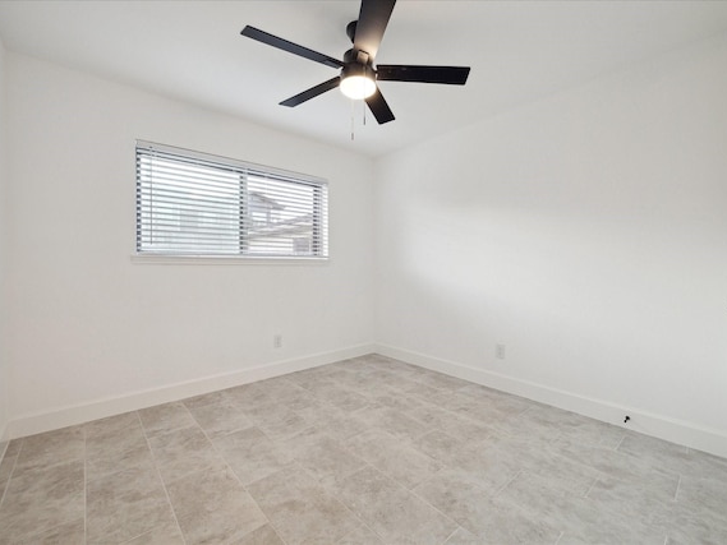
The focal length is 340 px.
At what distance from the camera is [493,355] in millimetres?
3063

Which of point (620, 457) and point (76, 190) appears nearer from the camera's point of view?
point (620, 457)

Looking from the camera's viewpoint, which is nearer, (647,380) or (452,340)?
(647,380)

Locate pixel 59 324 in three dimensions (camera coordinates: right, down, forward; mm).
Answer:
(-2097, 362, 2414)

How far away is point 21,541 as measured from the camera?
1418 millimetres

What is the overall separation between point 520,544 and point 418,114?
3.04 metres

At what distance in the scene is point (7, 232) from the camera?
88.0 inches

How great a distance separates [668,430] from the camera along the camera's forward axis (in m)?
2.08

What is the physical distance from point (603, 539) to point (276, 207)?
11.1 feet

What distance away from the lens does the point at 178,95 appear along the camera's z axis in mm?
2780

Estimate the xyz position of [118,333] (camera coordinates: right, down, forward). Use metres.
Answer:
(-1.85, 0.46, 2.62)

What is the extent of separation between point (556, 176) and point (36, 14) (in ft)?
11.4

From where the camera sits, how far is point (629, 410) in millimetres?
2248

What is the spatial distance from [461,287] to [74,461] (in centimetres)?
310

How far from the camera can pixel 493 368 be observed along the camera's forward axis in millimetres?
3063

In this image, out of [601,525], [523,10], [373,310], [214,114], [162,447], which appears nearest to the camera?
[601,525]

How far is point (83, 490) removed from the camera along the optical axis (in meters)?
1.73

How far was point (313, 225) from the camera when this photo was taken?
3864mm

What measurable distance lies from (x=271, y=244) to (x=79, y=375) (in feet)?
5.89

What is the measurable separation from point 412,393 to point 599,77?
2834 mm

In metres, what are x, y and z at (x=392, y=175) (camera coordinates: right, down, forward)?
(0.37, -1.18, 4.07)

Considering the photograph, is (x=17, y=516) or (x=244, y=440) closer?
(x=17, y=516)

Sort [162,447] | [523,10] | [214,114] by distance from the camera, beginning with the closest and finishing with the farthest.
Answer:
[523,10] → [162,447] → [214,114]
